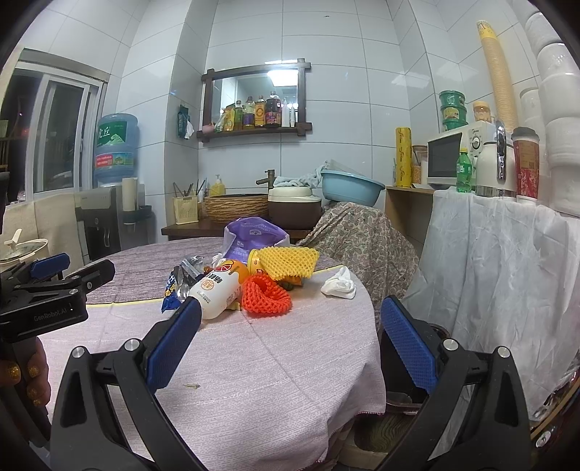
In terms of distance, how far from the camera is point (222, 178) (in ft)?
4.677

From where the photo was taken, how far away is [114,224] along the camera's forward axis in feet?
2.811

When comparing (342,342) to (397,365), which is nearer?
(342,342)

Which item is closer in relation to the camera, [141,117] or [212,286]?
[212,286]

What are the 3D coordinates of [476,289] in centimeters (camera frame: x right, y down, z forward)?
(48.0, 14.3, 41.6)

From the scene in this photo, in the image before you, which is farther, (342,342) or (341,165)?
(341,165)

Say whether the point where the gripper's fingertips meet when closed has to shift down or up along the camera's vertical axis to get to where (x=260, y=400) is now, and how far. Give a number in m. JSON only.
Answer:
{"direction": "down", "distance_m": 0.136}

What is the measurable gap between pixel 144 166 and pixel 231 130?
58.5 centimetres

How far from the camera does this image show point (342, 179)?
3.300ft

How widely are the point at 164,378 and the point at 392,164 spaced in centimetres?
152.8

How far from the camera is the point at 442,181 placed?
80.1cm

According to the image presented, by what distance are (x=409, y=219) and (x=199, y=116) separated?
1.622 meters

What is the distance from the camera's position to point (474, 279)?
0.431 m

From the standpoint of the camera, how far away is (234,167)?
4.607ft

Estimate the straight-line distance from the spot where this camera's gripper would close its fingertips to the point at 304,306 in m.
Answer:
0.263

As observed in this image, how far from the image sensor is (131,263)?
1.698 ft

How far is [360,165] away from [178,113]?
3.895 ft

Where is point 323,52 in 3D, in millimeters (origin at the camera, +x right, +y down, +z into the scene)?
(231, -1271, 1162)

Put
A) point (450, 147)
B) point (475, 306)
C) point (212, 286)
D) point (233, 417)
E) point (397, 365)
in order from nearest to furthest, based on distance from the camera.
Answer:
1. point (233, 417)
2. point (212, 286)
3. point (475, 306)
4. point (397, 365)
5. point (450, 147)

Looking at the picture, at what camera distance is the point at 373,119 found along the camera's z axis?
1256 millimetres

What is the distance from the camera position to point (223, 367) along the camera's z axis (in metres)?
0.226

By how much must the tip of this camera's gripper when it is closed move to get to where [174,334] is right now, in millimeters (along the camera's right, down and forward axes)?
(-52, 7, -49)

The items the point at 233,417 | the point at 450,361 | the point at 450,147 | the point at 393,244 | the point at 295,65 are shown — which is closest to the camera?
the point at 450,361

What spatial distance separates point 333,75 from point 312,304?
1.474m

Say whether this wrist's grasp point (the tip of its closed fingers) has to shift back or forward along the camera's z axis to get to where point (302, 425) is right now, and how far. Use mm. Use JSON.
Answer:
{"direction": "forward", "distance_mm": 22}

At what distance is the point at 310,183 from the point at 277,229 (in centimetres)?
59.8

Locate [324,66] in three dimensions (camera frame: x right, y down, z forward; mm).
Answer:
(232, -1146, 1192)
